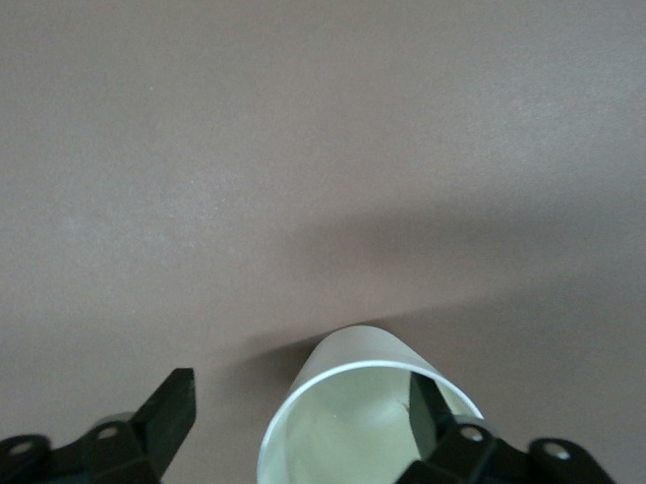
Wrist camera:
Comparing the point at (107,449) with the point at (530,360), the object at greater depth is the point at (530,360).
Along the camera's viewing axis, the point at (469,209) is 20 cm out.
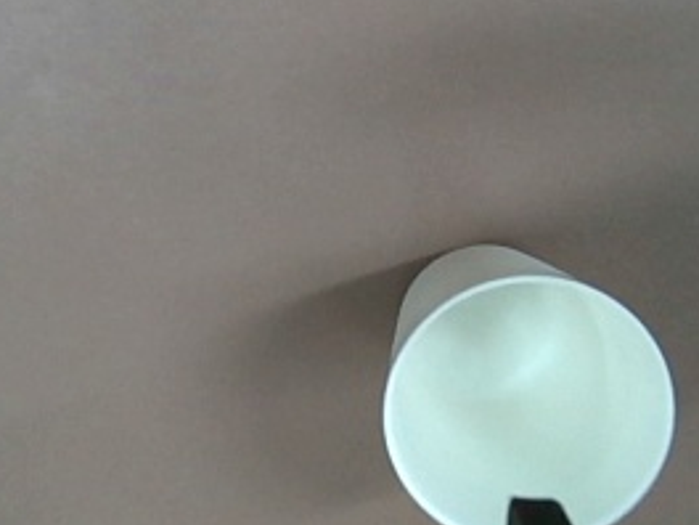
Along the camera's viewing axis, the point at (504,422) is 36 cm out.
